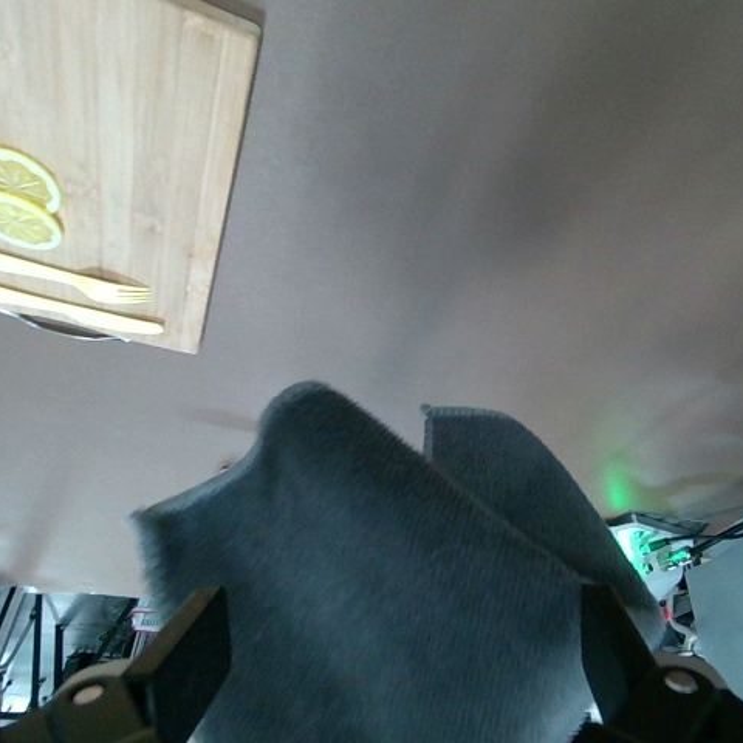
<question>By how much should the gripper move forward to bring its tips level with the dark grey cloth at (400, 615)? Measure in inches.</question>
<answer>approximately 0.5 inches</answer>
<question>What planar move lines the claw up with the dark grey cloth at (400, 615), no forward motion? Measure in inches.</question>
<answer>0.1 inches left, 0.5 inches down</answer>
